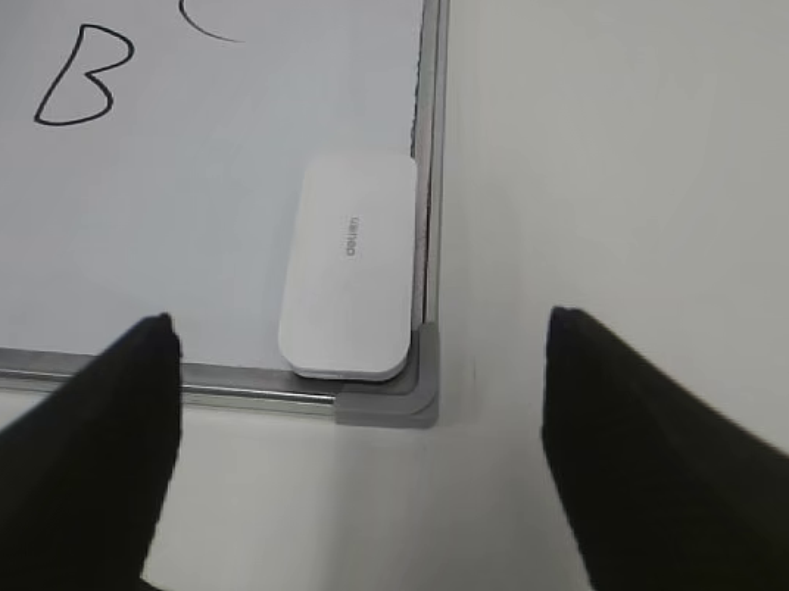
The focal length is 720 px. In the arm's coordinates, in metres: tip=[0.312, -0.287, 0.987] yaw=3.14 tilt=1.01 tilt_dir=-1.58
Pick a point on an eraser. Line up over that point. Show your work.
Eraser: pixel (351, 262)
Going straight down, the gripper lands at: (351, 554)
Error right in the picture: about 0.001 m
Error up in the picture: about 0.131 m
Picture right, in the arm's axes = (cos(yaw), sin(yaw)) = (cos(3.14), sin(3.14)) = (-1.000, 0.002)
Picture up, in the arm's axes = (-sin(yaw), cos(yaw)) = (-0.002, -1.000)
Move = error right * picture right + error up * picture up = 0.001 * (-1.000, 0.002) + 0.131 * (-0.002, -1.000) = (-0.001, -0.131) m
Goal = tip + move = (0.312, -0.287) + (-0.001, -0.131) = (0.311, -0.418) m
Distance to move = sqrt((-0.001)^2 + (-0.131)^2) = 0.131 m
Lined up before the move (within 0.02 m)? 0.131 >= 0.02, so no
